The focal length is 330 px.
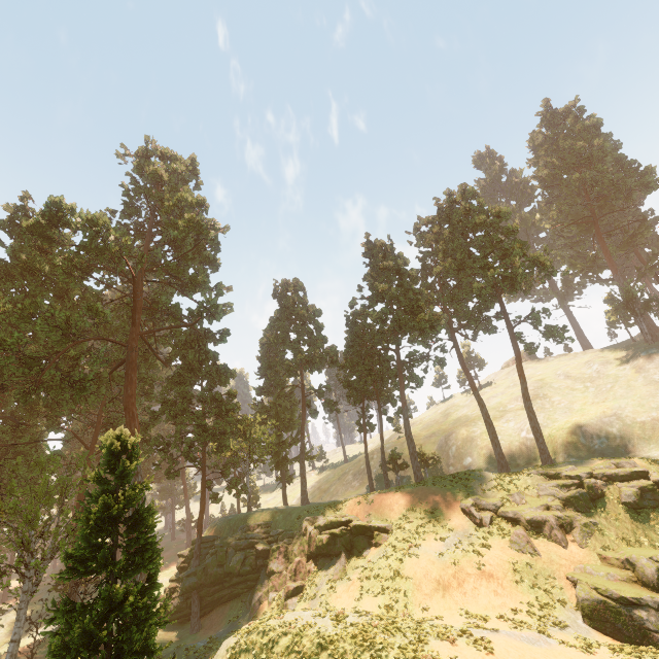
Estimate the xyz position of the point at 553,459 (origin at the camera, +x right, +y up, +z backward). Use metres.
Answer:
(24.94, -14.50, -36.69)

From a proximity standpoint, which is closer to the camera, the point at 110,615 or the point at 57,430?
the point at 110,615

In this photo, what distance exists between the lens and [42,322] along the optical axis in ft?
85.0

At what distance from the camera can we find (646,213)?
6325cm

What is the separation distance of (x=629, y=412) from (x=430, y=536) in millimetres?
28278

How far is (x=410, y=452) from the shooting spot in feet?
111

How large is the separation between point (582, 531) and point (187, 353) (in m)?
38.5

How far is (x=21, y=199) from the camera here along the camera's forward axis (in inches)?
1359

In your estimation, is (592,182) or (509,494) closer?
(509,494)

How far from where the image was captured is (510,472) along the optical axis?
3303cm

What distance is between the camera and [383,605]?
20766 millimetres

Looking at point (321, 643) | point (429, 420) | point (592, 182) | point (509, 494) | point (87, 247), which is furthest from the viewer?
point (429, 420)

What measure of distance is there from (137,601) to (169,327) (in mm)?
23357

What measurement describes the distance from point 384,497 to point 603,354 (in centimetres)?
4786

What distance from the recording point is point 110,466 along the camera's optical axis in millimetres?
15820

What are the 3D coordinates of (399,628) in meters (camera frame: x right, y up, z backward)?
(3.41, -14.67, -16.16)

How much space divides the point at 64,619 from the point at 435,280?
50.1 metres

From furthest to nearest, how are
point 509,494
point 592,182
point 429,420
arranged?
point 429,420, point 592,182, point 509,494

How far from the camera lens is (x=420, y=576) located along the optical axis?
2170 cm

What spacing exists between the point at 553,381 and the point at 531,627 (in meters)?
43.8

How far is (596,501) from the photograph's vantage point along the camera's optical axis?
2378 cm

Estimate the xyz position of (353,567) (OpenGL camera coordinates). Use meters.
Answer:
(1.84, -18.09, -25.00)

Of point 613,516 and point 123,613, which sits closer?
point 123,613
